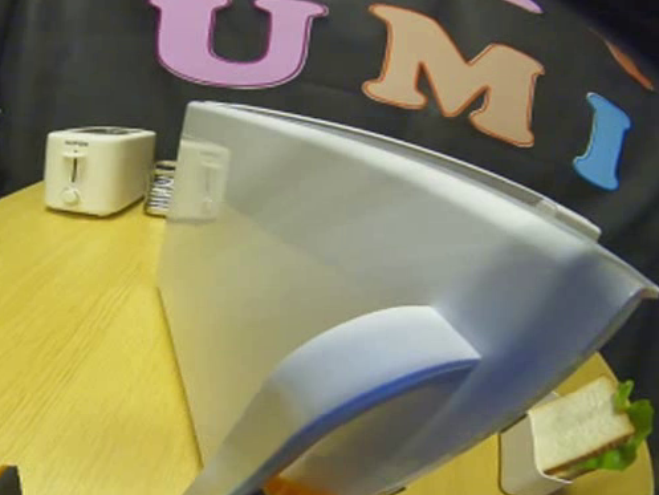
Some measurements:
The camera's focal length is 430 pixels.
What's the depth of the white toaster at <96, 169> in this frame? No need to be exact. About 52 cm.
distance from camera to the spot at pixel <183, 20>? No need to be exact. About 63 cm from the camera.
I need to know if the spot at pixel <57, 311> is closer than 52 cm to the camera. Yes
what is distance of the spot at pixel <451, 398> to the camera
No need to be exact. It's roughly 10 cm from the lens.
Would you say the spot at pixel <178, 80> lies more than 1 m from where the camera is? No
